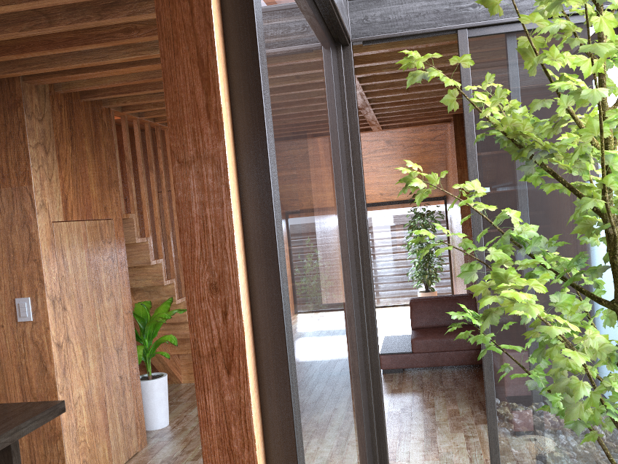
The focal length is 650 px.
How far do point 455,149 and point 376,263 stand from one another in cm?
347

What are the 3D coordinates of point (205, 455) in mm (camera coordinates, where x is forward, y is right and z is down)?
(1138, -184, 396)

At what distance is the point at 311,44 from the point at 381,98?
2858 millimetres

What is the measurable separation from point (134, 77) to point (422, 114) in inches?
127

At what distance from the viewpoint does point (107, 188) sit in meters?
4.23

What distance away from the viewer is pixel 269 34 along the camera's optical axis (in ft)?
5.25

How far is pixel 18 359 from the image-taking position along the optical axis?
137 inches

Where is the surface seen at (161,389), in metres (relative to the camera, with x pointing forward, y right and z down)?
(4.75, -1.09, 1.16)

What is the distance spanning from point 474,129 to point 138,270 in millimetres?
2980

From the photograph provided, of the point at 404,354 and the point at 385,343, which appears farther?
the point at 385,343

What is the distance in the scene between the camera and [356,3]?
313cm

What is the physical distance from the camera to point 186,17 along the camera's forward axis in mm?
1110

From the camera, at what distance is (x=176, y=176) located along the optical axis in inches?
44.3

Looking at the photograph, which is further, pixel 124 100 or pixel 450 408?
pixel 450 408

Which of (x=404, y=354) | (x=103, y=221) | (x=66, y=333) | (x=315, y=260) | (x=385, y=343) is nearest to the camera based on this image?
(x=315, y=260)

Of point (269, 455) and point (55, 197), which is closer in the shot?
point (269, 455)

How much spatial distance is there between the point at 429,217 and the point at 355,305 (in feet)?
20.8

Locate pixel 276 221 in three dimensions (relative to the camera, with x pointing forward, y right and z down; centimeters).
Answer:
(117, -6, -2)

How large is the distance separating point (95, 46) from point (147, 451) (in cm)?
267

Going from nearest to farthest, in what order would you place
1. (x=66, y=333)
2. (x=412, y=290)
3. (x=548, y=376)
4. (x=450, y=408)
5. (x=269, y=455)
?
(x=269, y=455) < (x=548, y=376) < (x=66, y=333) < (x=450, y=408) < (x=412, y=290)

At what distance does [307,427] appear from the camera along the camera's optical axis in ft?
5.39

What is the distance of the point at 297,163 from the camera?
1830 millimetres

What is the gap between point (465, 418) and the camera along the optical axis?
432 cm
